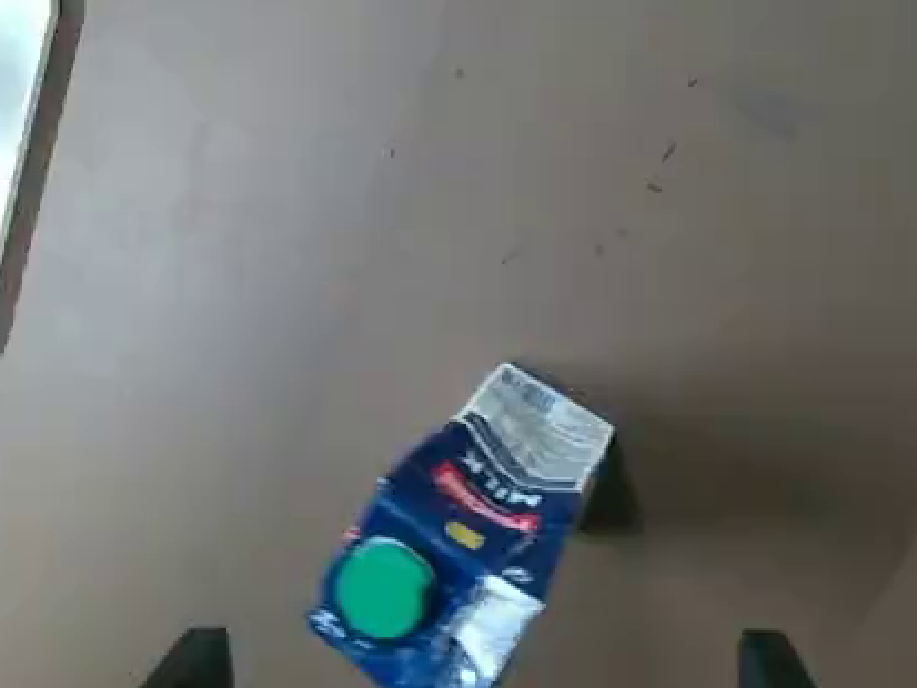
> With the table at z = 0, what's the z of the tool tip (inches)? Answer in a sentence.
The fingertips are 12.4 inches off the table.
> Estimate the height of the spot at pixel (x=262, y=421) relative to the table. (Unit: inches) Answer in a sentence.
Relative to the table, the height of the spot at pixel (x=262, y=421) is 0.0 inches.
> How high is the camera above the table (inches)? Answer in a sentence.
The camera is 18.0 inches above the table.
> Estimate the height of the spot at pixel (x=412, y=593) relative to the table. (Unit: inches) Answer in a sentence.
Measured up from the table, the spot at pixel (x=412, y=593) is at 7.6 inches.
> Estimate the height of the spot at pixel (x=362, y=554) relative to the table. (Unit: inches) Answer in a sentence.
Measured up from the table, the spot at pixel (x=362, y=554) is at 7.5 inches.
